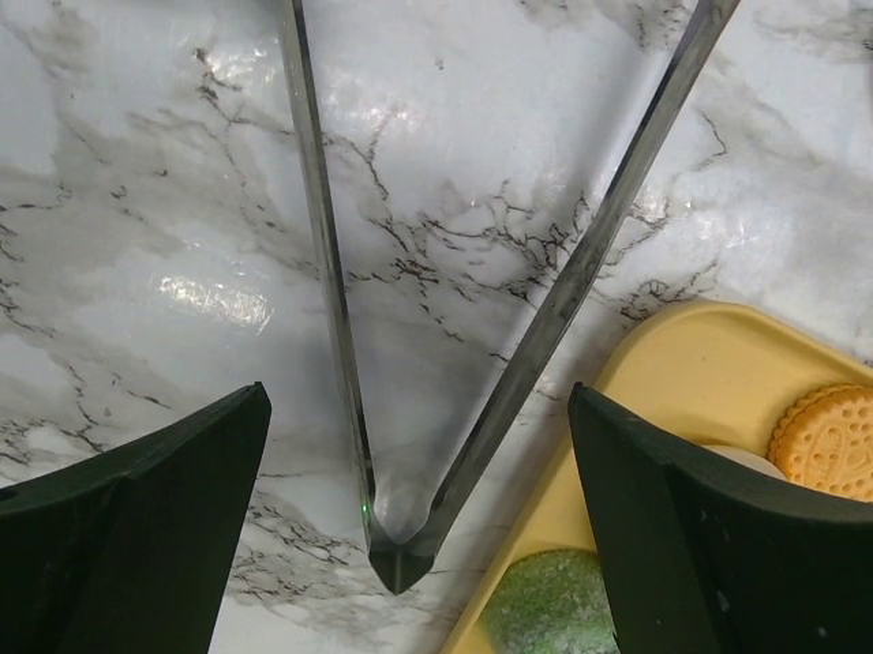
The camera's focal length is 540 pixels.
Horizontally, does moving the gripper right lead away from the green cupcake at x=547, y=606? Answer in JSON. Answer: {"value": false}
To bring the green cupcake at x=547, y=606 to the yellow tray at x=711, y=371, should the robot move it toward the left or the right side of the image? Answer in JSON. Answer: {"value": "right"}
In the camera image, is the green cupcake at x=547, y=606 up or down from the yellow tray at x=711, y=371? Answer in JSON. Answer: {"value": "down"}
